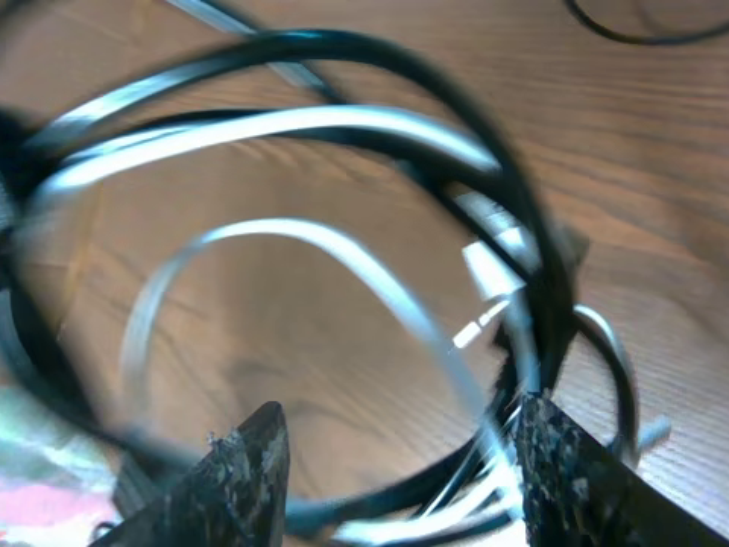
- viewer distance to the surface at (561, 102): 29.9 cm
- camera-to-surface at (673, 257) distance: 24.7 cm
- nearer of the surface at (211, 105) and the surface at (108, 327): the surface at (211, 105)
- the surface at (416, 90) distance from viewpoint: 38.4 cm
- d(the surface at (673, 257), the surface at (211, 105)): 53.6 cm
- the surface at (85, 328) vs the surface at (381, 470) farther: the surface at (85, 328)
- measured distance the surface at (108, 327) to the surface at (85, 328): 8.9 cm
